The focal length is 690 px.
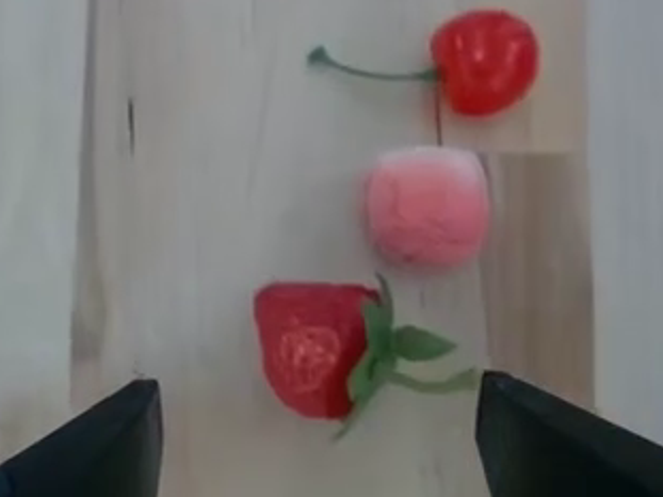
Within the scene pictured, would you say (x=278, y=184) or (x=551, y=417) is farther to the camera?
(x=278, y=184)

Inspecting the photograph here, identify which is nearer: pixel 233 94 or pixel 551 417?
pixel 551 417

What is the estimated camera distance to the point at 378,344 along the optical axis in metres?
0.148

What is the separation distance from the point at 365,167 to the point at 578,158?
55mm

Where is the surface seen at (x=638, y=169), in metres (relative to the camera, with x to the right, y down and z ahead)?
(0.078, -0.020, 0.187)

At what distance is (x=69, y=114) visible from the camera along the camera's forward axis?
0.577 feet

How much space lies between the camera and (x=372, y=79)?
0.185 metres

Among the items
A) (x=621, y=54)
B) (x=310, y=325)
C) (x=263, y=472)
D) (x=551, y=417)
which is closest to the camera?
(x=551, y=417)

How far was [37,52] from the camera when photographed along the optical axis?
17.8 cm

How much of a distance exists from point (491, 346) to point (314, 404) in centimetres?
5.3

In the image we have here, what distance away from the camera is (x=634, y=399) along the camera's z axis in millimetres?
178

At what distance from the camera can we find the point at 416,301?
0.177 metres

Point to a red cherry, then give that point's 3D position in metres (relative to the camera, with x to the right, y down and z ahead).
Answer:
(484,62), at (0.035, -0.043, 0.169)

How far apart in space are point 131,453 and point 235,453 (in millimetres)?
87

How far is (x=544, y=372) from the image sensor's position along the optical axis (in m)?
0.177

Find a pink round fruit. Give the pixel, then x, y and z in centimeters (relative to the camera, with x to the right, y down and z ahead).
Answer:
(427, 207), at (2.1, -0.9, 15.8)

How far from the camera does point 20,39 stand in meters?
0.178

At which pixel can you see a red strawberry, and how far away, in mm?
(314, 348), 145 mm

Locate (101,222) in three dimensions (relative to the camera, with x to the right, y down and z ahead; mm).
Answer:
(-59, -7, 172)

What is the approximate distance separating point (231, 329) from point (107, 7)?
92 mm
